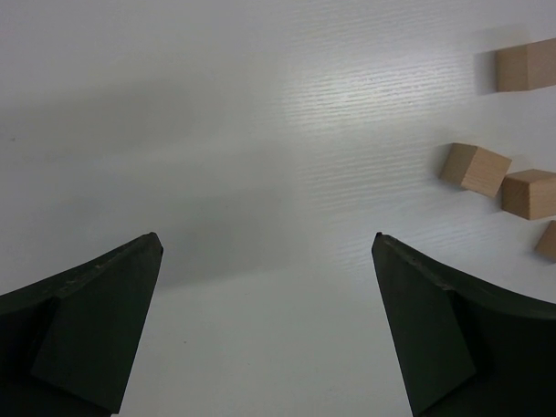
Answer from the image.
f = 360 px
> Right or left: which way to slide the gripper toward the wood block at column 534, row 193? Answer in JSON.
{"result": "right"}
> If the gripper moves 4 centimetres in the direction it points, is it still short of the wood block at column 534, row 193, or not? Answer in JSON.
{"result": true}
